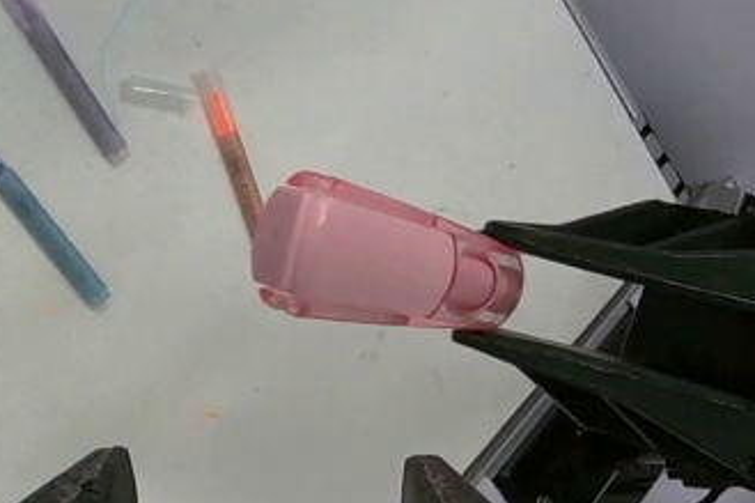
gripper lateral delta to the blue pen (mm; count right as positive)	-125
the pink marker located at [343, 253] left/right from fingers (mm; count right as positive)	13
the pink marker located at [343, 253] distance along gripper axis (mm)	41
the blue pen ahead of fingertips along the gripper's pointing direction (mm)	262
